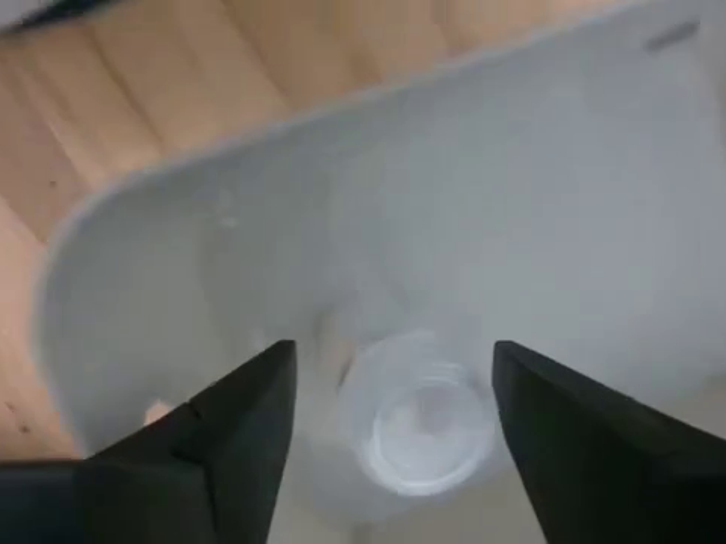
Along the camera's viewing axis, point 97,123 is 14 cm out.
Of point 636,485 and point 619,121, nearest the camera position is point 636,485.
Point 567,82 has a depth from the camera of 16 cm.
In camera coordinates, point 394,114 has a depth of 15 cm.
